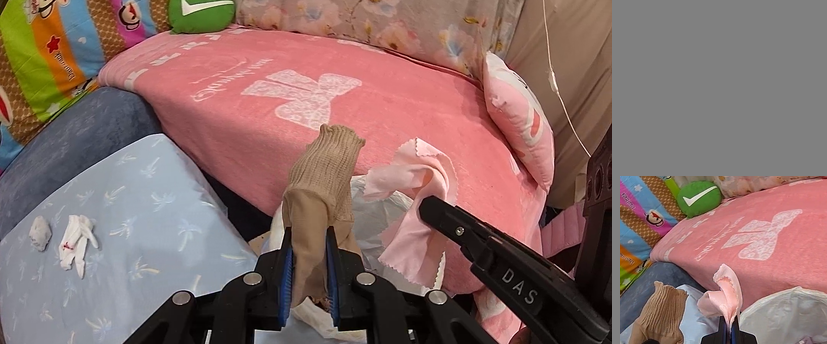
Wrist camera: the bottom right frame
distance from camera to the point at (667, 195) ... 1.185 m
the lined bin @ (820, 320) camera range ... 0.289 m
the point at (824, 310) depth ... 0.262 m
